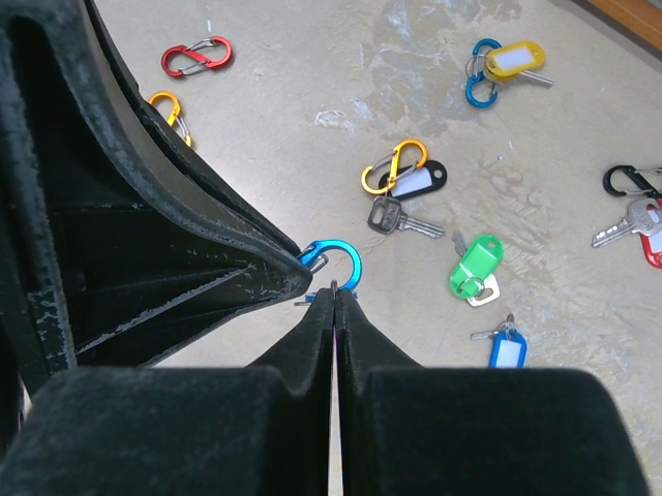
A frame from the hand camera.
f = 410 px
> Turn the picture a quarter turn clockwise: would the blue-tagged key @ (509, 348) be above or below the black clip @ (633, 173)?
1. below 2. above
2.
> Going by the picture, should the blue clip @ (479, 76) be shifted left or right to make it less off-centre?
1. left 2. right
1.
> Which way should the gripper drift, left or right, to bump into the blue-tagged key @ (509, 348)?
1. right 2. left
1.
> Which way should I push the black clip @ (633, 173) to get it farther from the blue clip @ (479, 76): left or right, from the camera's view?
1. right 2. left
1.
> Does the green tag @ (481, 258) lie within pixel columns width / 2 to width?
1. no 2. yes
2.
